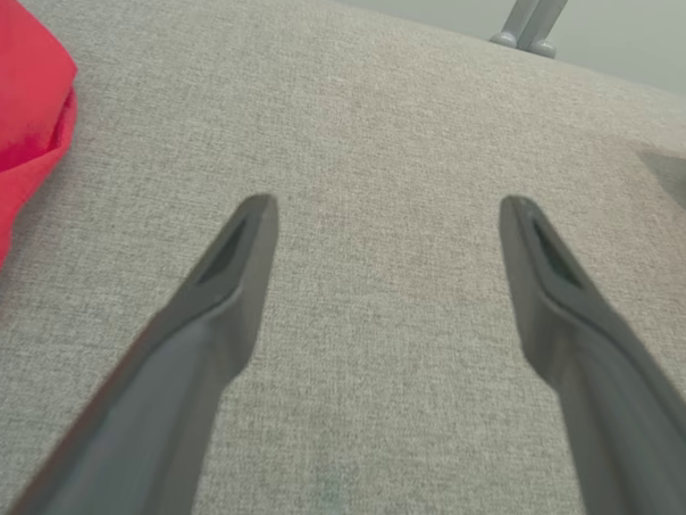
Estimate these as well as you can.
quick q: point (412,291) under 50 centimetres from the cam?
(A) No
(B) Yes
(B) Yes
quick q: point (134,406) under 11 centimetres from the cam?
(A) Yes
(B) No
(A) Yes
quick q: point (276,326) under 8 centimetres from the cam?
(A) No
(B) Yes
(A) No
